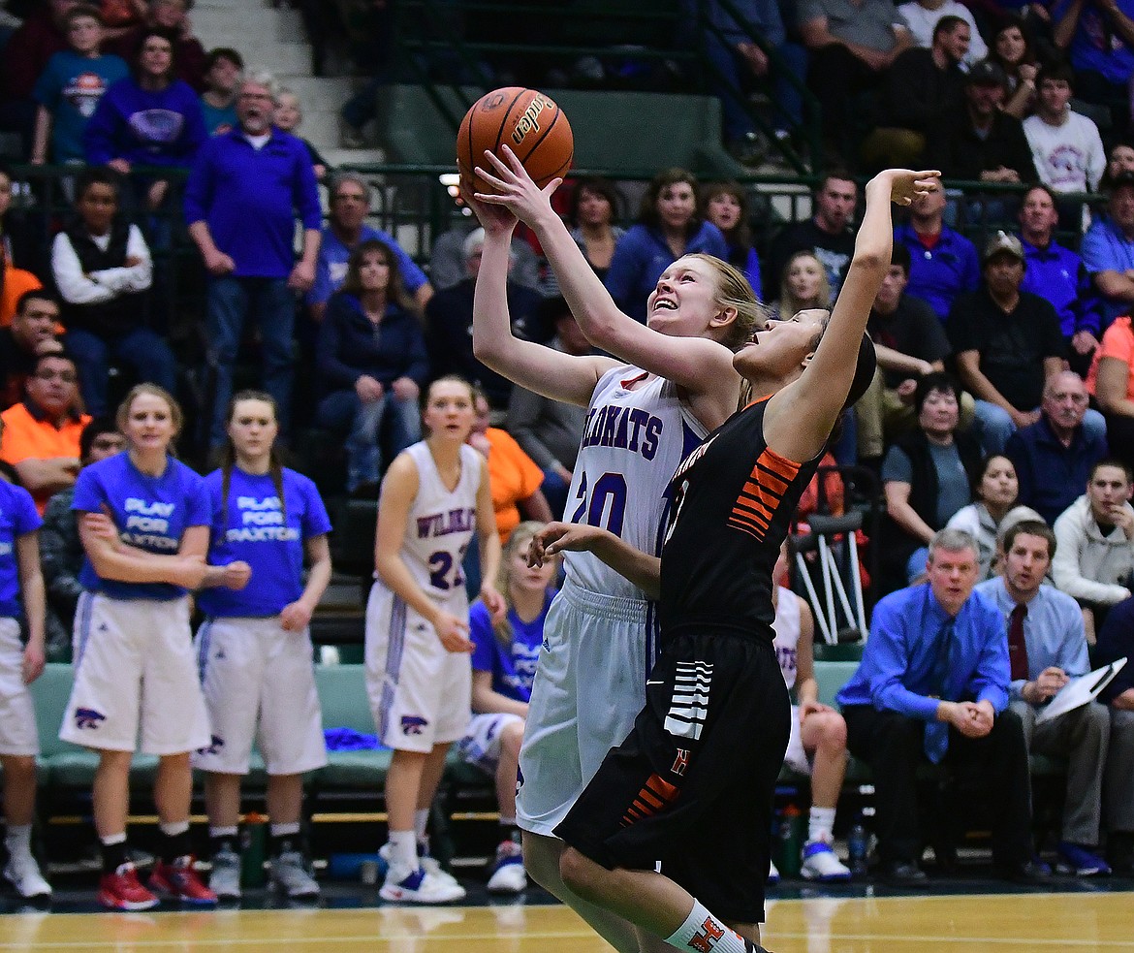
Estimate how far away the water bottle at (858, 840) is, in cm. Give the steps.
Edges: (860, 814), (856, 874)
True size ≈ 24.3 cm
Size in the image = sqrt((860 - 856)^2 + (874 - 814)^2) = 60 px
Focal length ≈ 3380 px
Depth = focal length * true size / size in the image = 3380 * 24.3 / 60 = 1368.9 cm
